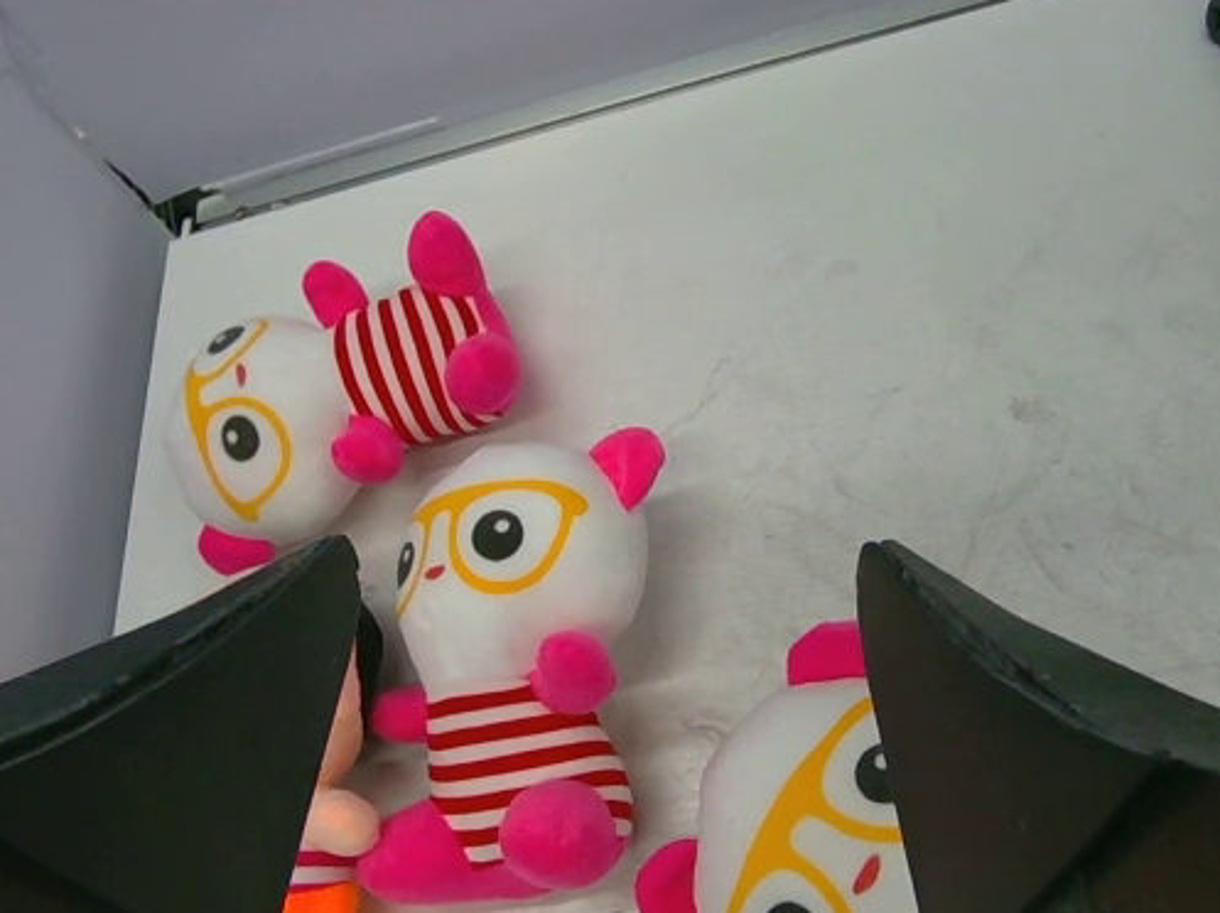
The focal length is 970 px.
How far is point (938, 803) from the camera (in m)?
0.108
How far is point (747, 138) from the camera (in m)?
0.553
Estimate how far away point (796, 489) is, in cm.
44.8
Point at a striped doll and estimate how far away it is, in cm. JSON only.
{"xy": [295, 413], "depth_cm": 45.1}
